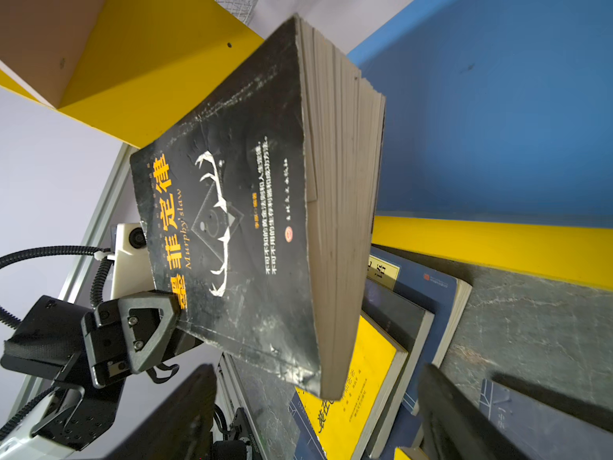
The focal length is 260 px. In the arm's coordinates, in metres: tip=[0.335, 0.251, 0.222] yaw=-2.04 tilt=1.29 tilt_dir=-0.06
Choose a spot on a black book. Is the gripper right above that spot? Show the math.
Black book: at (236, 229)
Where the gripper would land: (540, 407)
Offset right in the image ≈ -0.034 m
Offset up in the image ≈ 0.070 m
Image right, in the arm's axes = (cos(yaw), sin(yaw)) = (cos(-2.04), sin(-2.04)) = (-0.452, -0.892)
Image up, in the arm's axes = (-sin(yaw), cos(yaw)) = (0.892, -0.452)
Move = offset right · image right + offset up · image up = -0.034 · (-0.452, -0.892) + 0.070 · (0.892, -0.452) = (0.078, -0.001) m
New position = tip + move = (0.335, 0.251) + (0.078, -0.001) = (0.413, 0.250) m
Distance to move = √(0.078² + (-0.001)²) = 0.078 m
Lined up (within 0.02 m)? 0.078 ≥ 0.02, so no
